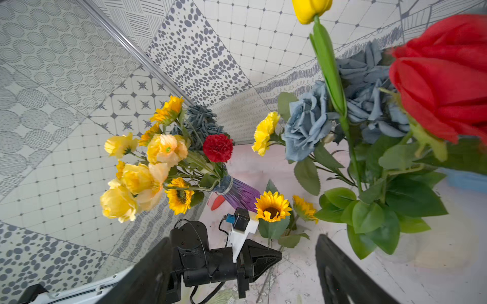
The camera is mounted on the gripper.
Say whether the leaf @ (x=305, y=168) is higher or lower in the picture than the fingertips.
higher
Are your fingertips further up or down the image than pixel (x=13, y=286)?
up
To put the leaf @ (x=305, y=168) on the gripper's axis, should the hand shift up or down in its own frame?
down
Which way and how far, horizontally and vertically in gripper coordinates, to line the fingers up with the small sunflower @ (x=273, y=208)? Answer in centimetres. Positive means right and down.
(+6.0, +15.9)
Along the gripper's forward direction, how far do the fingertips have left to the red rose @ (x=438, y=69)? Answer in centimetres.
5.1
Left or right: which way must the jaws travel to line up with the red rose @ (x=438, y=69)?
right
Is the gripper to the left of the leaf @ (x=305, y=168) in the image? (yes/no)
yes
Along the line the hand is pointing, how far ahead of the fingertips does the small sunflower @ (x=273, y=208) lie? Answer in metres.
0.188
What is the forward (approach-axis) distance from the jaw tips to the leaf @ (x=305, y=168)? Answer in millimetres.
127
